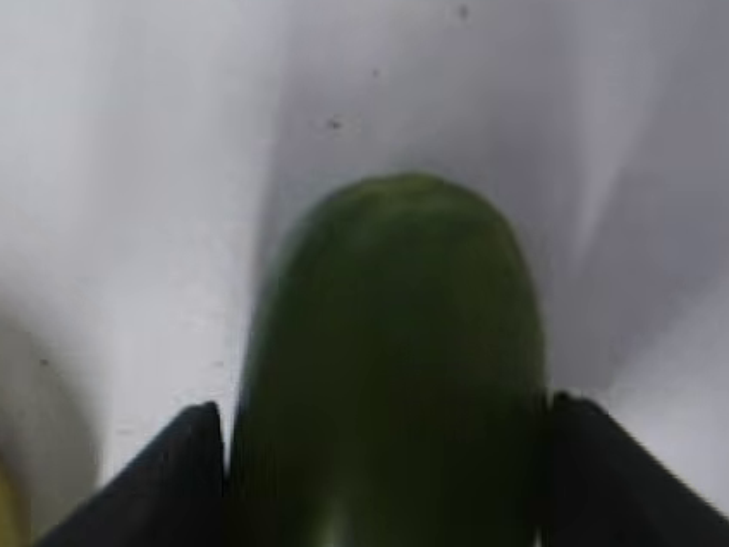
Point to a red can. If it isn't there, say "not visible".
not visible

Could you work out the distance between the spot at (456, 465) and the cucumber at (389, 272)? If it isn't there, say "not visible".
approximately 0.025 m

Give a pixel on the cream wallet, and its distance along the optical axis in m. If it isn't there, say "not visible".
not visible

